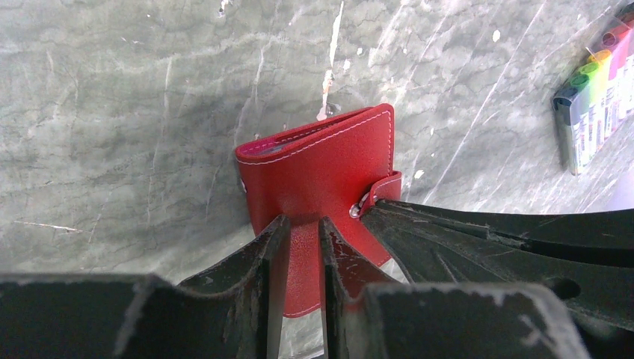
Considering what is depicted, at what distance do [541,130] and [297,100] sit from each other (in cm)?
24.9

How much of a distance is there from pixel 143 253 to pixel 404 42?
15.4 cm

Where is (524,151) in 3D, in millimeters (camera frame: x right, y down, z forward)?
(183, -26, 280)

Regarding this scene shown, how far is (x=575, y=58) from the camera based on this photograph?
0.26 meters

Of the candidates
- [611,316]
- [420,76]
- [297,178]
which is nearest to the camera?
[611,316]

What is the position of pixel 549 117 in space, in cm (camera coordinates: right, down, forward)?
(20.3, -5.6, 27.8)

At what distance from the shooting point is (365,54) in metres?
0.15

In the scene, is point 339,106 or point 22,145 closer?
point 22,145

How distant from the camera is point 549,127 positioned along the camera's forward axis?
0.29 metres

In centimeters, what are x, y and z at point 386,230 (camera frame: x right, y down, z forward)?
(3.2, 2.2, 14.7)

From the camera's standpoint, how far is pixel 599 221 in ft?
0.37

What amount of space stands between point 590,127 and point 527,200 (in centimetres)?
8.6

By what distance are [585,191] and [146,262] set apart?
1.719ft

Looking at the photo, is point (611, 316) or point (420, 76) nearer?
point (611, 316)

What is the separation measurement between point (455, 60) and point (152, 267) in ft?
0.62

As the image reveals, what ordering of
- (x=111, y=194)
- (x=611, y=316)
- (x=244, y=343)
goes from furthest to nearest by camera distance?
(x=111, y=194), (x=611, y=316), (x=244, y=343)

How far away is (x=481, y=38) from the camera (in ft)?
0.62

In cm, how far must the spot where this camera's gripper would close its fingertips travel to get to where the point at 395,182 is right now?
5.7

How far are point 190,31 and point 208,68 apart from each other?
0.044ft

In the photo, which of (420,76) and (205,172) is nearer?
(205,172)

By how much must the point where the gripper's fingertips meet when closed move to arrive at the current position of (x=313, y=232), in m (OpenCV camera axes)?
(0.005, 0.008, 0.009)

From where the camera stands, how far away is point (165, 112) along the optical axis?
11.5 centimetres

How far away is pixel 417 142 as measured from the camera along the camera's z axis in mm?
197

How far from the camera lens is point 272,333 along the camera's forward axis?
0.337 feet

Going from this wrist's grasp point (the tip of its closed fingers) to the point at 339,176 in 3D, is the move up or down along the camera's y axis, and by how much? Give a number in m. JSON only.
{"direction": "up", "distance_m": 0.020}

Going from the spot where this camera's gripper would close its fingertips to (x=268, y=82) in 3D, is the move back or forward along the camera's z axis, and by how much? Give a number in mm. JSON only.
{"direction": "back", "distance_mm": 19}

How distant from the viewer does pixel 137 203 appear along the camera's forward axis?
12.3 cm
